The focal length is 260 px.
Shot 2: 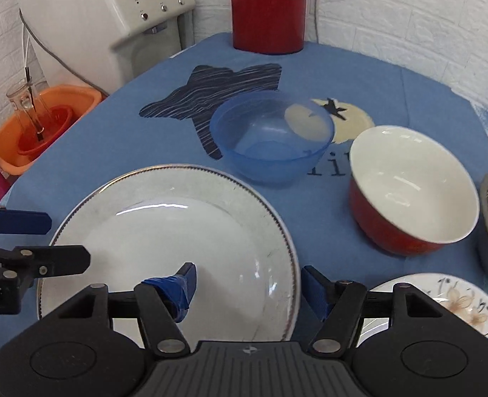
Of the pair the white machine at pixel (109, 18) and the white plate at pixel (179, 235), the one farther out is the white machine.
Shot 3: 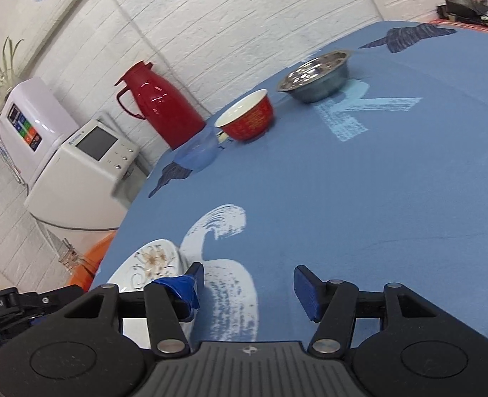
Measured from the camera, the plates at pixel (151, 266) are 28.6 centimetres away.
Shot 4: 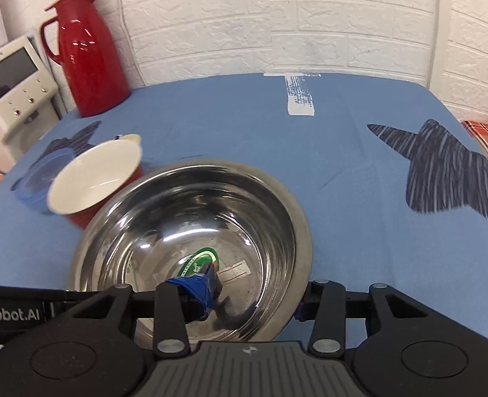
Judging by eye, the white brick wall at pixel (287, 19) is 43.1 centimetres from the camera.
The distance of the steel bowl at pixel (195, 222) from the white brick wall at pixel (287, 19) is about 46.3 centimetres.
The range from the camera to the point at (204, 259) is 16.3 centimetres.
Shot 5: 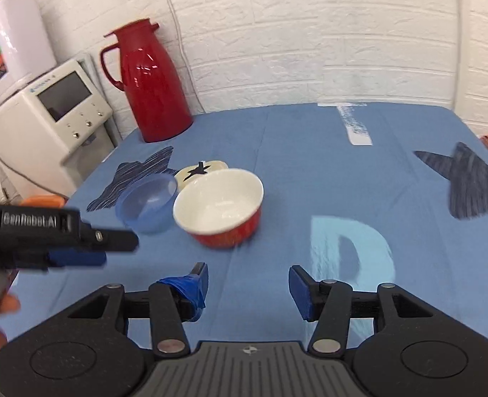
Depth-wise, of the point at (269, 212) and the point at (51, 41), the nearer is the point at (269, 212).
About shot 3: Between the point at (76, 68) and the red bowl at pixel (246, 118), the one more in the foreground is the red bowl at pixel (246, 118).
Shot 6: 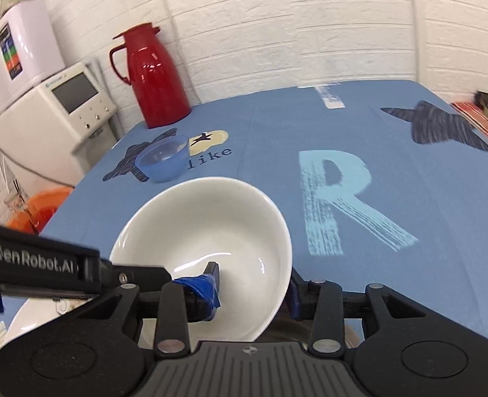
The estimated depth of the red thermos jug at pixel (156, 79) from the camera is 62.5 centimetres.
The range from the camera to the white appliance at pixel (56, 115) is 56.4 centimetres.
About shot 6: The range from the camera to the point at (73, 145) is 62.5 centimetres.
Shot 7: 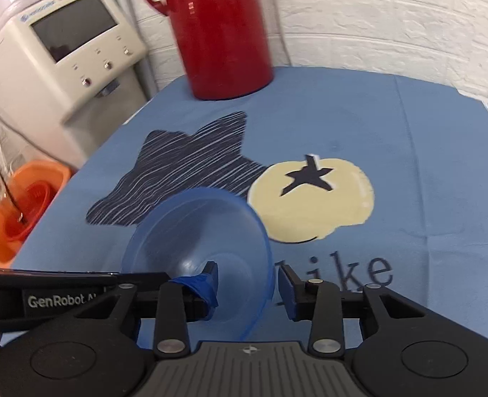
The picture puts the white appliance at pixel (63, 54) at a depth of 31.2 centimetres.
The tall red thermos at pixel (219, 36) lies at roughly 31.2 centimetres from the camera.
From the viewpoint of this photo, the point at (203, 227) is 15.5 centimetres away.
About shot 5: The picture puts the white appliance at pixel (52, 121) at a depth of 51.1 centimetres.
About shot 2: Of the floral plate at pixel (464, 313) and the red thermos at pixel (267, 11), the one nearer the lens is the floral plate.
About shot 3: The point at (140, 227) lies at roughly 49.1 centimetres from the camera.
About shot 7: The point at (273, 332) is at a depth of 14.0 centimetres.
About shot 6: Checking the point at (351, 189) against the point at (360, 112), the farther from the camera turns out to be the point at (360, 112).
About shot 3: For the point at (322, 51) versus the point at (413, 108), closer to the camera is the point at (413, 108).
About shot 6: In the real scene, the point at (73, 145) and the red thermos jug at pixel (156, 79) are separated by 29.4 centimetres, point to point.
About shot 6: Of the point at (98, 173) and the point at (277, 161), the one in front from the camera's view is the point at (277, 161).
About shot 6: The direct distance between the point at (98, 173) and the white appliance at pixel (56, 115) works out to 23.6 centimetres.
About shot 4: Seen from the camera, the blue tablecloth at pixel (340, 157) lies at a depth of 28.2 centimetres.
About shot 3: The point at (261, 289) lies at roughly 20.6 centimetres from the camera.
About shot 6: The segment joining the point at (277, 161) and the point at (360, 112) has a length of 23.2 centimetres.
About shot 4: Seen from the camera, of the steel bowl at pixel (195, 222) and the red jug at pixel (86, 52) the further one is the red jug.
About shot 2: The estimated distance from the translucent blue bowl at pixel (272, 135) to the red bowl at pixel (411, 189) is 14.4 centimetres.
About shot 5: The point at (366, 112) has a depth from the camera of 51.6 centimetres.
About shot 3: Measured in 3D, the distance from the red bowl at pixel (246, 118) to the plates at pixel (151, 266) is 25.7 centimetres.
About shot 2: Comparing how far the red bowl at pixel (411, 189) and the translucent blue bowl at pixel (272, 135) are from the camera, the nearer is the red bowl.
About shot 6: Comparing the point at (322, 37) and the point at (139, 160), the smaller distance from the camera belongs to the point at (139, 160).
